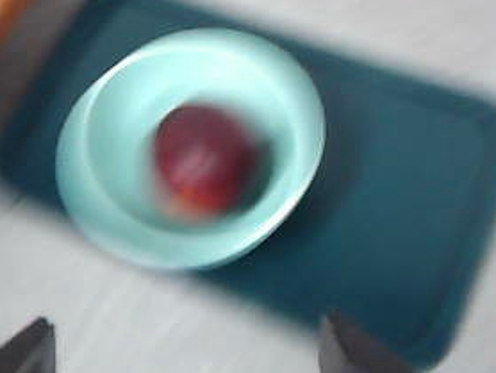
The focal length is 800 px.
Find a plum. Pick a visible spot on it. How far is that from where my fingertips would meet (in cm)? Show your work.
Where the fingertips would meet: at (190, 342), depth ~ 12.3 cm
Plum: at (207, 150), depth ~ 38.4 cm
Ahead = object depth - fingertip depth = 38.4 - 12.3 = 26.1 cm
Right of the fingertips ~ 1.0 cm
Down from the fingertips ~ -2.9 cm
Straight-line distance = sqrt(ahead**2 + right**2 + down**2) = sqrt(26.1**2 + 1.0**2 + (-2.9)**2) = 26.3 cm
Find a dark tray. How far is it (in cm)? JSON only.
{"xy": [380, 245], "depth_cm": 41.0}
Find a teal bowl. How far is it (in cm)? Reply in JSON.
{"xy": [231, 70], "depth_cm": 41.7}
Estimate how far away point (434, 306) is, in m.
0.392
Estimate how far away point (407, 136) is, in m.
0.435
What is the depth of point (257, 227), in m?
0.371
